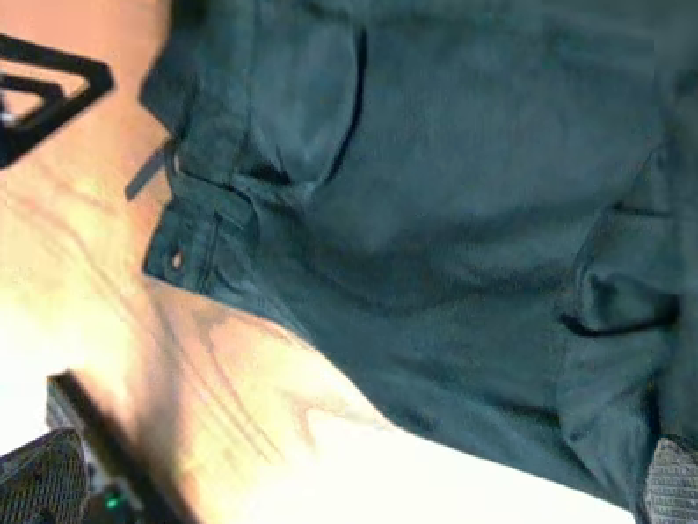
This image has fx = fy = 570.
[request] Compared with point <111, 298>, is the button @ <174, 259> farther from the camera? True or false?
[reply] false
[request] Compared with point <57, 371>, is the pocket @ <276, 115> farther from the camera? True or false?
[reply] false
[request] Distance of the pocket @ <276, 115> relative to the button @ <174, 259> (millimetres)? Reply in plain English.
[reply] The segment joining the button @ <174, 259> and the pocket @ <276, 115> has a length of 108 millimetres.
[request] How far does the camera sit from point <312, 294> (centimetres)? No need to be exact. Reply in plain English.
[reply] In this image, the depth of point <312, 294> is roughly 27 centimetres.
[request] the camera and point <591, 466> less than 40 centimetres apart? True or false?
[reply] true
